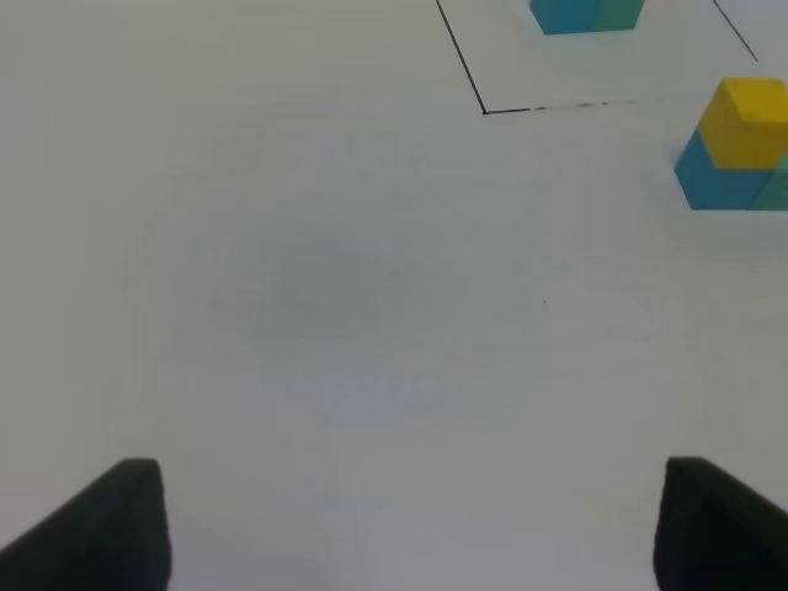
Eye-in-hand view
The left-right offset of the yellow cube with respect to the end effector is 202 mm right.
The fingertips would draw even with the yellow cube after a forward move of 349 mm.
